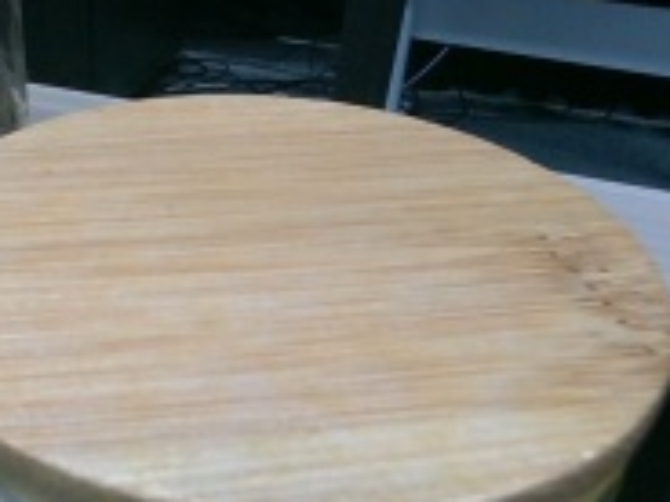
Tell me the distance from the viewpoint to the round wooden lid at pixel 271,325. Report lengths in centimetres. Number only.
6.4

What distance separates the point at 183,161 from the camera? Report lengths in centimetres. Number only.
8.5

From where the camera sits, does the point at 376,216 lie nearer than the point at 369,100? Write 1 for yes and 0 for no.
1

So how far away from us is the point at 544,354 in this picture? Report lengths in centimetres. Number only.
6.6

